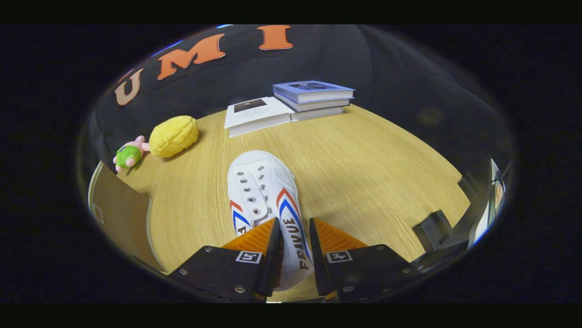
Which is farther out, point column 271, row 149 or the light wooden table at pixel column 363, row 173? Point column 271, row 149
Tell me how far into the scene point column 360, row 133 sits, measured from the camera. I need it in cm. 31 cm
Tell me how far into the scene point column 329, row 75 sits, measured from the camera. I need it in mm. 667 mm
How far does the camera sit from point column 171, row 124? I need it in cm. 27 cm
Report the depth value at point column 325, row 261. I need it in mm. 67 mm
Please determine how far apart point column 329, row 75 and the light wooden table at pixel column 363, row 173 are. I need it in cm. 77 cm
